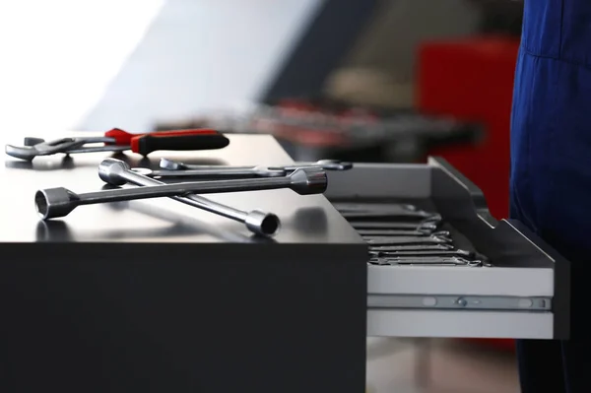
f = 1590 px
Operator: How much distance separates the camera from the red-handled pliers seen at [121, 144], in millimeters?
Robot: 1801 millimeters
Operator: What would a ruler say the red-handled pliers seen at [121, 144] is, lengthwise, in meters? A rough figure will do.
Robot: 0.25 meters
